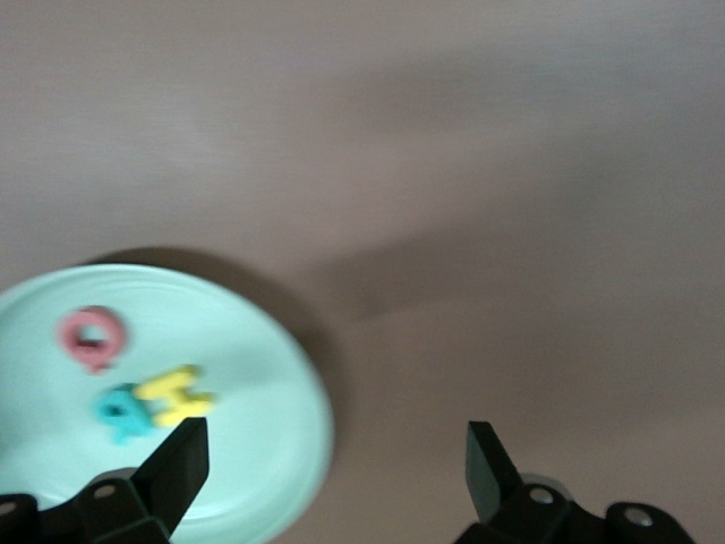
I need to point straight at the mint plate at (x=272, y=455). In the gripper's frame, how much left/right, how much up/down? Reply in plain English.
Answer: It's 4.8cm left and 5.7cm down.
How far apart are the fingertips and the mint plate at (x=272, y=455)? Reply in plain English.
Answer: Estimated at 12.6cm.
